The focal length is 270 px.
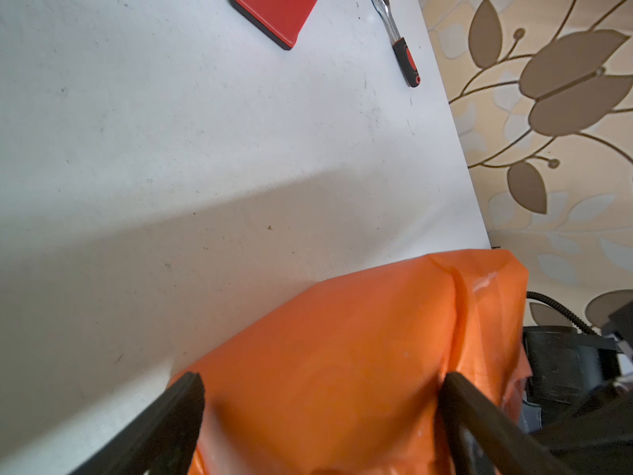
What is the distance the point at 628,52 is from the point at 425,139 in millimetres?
338

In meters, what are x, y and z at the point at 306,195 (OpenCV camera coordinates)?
(-0.008, -0.035, 0.235)

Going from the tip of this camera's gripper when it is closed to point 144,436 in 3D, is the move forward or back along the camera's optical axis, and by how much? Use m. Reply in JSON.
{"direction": "back", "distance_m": 0.028}

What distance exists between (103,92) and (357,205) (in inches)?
8.36

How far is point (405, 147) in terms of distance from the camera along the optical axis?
0.373 m

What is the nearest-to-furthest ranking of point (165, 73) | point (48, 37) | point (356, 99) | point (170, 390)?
point (170, 390)
point (48, 37)
point (165, 73)
point (356, 99)

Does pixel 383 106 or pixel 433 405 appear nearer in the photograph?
pixel 433 405

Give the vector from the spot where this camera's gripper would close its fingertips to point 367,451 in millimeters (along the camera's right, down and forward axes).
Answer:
(12, 4, -22)

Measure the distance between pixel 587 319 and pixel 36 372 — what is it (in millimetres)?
817

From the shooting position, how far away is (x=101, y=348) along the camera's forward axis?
0.134 m

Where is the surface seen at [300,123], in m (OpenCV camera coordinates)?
(-0.015, -0.099, 0.246)

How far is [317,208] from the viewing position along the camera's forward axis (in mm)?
241

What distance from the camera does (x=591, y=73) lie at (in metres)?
0.432

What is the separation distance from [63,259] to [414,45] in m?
0.546

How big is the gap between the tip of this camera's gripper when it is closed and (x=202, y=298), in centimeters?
10.4

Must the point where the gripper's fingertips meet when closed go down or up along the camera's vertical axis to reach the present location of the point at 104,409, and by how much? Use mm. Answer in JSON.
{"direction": "down", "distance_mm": 27}

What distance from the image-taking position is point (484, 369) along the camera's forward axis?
100 millimetres

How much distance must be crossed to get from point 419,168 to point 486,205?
0.317 meters

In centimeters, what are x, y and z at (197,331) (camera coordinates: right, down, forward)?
(-7.2, 5.3, 16.2)

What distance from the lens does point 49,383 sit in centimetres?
12.1

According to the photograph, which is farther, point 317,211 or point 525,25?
point 525,25

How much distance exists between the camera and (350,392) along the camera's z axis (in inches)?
3.22

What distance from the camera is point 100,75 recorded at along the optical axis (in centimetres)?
15.1

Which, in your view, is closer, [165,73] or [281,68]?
[165,73]

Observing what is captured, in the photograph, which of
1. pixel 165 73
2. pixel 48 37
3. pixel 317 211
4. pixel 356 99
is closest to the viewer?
pixel 48 37

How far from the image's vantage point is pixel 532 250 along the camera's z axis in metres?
0.565

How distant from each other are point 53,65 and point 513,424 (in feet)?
0.780
